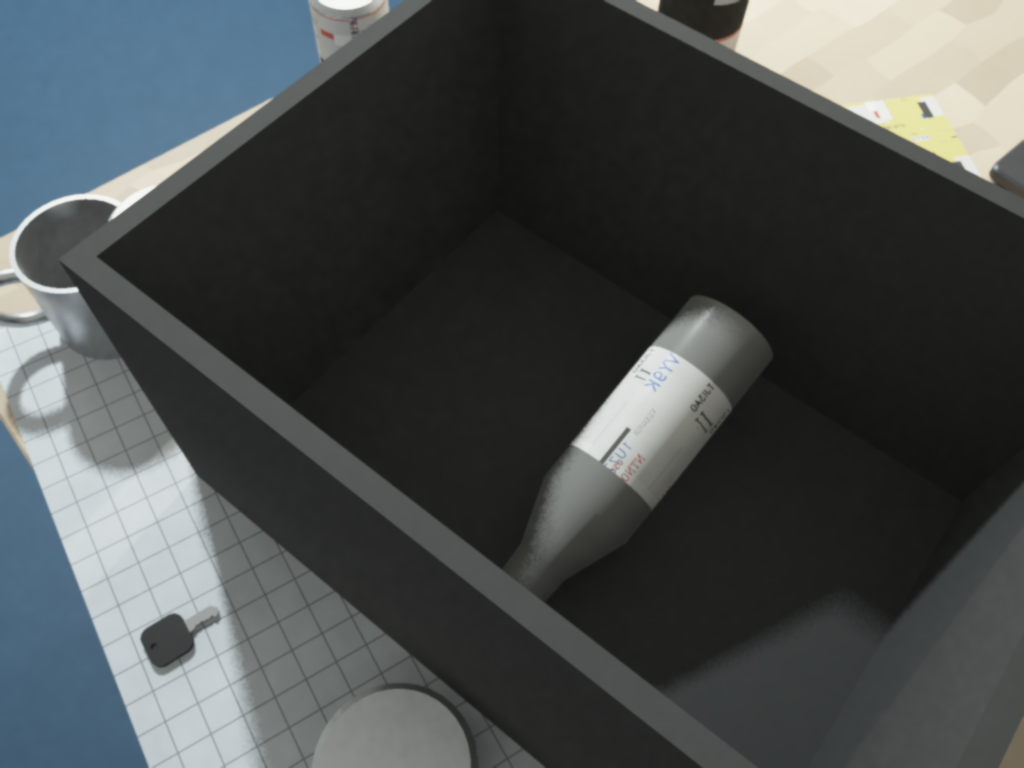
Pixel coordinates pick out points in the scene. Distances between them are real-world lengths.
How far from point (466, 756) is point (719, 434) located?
0.26m

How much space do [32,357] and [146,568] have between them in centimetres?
18.1

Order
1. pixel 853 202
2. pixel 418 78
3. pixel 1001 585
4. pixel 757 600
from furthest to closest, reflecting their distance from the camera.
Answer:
pixel 757 600, pixel 418 78, pixel 853 202, pixel 1001 585

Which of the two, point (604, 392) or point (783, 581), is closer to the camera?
point (783, 581)

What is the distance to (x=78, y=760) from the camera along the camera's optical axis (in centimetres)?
110.9

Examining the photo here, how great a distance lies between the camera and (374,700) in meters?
0.48

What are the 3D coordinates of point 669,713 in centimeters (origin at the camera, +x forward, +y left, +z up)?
(30.5, -5.2, -10.9)

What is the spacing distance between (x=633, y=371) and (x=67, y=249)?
1.281 ft

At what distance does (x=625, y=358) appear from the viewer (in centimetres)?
63.1

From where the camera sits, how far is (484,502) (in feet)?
1.89

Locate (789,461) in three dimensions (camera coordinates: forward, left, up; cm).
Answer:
(59.5, -17.9, -5.0)

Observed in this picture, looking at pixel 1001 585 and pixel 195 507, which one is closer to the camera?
pixel 1001 585

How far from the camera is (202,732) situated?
1.657ft

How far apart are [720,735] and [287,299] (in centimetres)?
34.6

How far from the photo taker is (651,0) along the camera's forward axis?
2.724 feet

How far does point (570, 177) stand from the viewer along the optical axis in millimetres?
610

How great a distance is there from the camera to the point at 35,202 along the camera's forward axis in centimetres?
154.3
